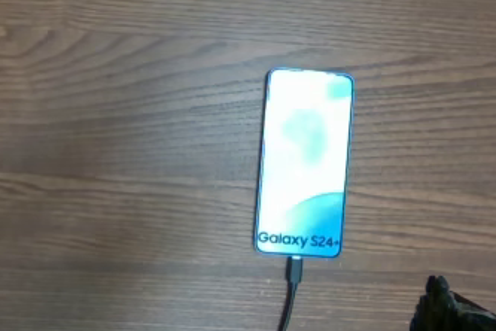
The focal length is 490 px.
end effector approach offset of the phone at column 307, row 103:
12.4 in
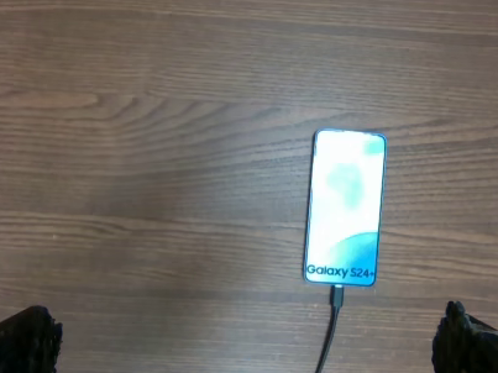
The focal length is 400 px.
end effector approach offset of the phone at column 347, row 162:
12.3 in
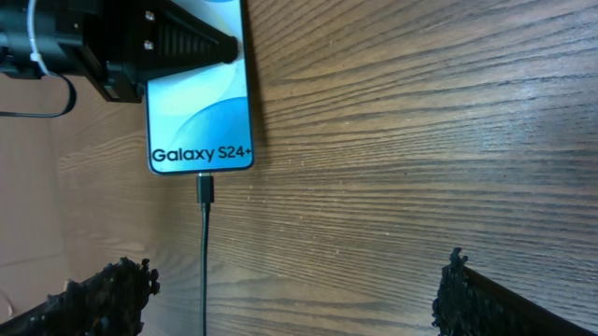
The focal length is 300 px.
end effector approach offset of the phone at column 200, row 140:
5.4 in
